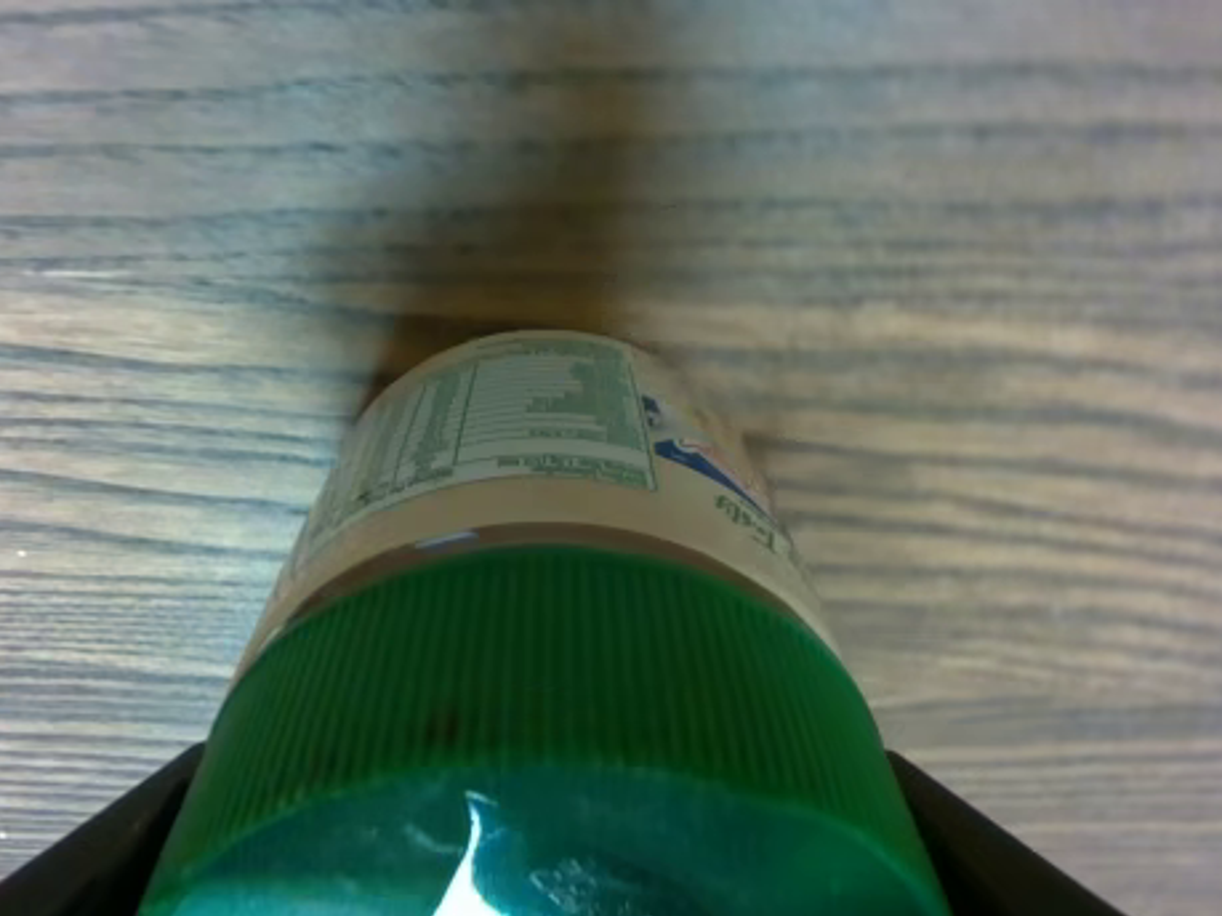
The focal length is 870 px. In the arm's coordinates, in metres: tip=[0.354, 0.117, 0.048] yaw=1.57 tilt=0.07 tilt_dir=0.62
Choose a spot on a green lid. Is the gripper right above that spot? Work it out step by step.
Green lid: at (544, 757)
Where the gripper would land: (545, 535)
Gap right in the picture ≈ -0.001 m
Gap up in the picture ≈ 0.028 m (measured parallel to the ground, though from here the point appears below the landing spot)
Picture right, in the arm's axes = (cos(yaw), sin(yaw)) = (cos(1.57), sin(1.57)) = (0.001, 1.000)
Picture up, in the arm's axes = (-sin(yaw), cos(yaw)) = (-1.000, 0.001)
Move = gap right * picture right + gap up * picture up = -0.001 * (0.001, 1.000) + 0.028 * (-1.000, 0.001) = (-0.028, -0.001) m
New position = tip + move = (0.354, 0.117) + (-0.028, -0.001) = (0.326, 0.116) m
Distance to move = sqrt((-0.028)^2 + (-0.001)^2) = 0.028 m
Lined up (within 0.02 m)? 0.028 >= 0.02, so no
